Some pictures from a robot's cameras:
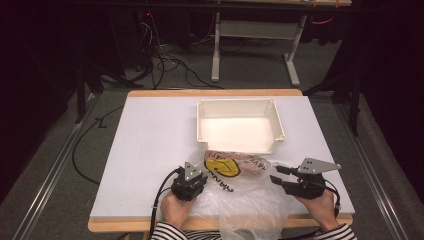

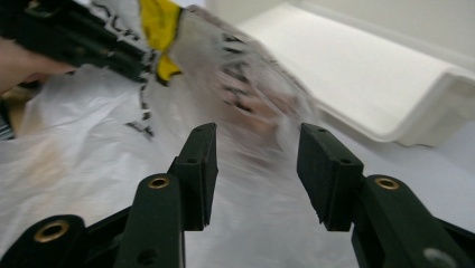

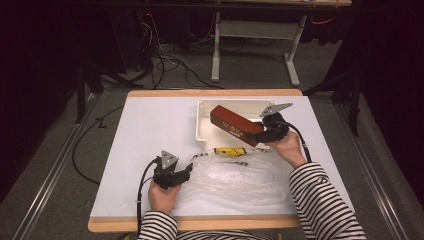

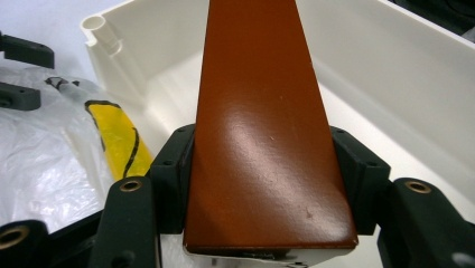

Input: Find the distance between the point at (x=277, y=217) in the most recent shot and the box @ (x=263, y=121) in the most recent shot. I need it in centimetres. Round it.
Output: 4 cm
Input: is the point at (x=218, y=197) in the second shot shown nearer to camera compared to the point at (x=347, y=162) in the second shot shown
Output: no
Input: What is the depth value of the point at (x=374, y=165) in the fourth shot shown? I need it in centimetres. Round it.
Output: 7 cm
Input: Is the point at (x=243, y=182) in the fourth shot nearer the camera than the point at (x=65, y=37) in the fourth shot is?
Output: yes
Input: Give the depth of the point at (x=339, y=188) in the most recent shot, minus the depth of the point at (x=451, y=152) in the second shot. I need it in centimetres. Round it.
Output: -11 cm
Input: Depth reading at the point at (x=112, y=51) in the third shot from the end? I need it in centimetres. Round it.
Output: 24 cm
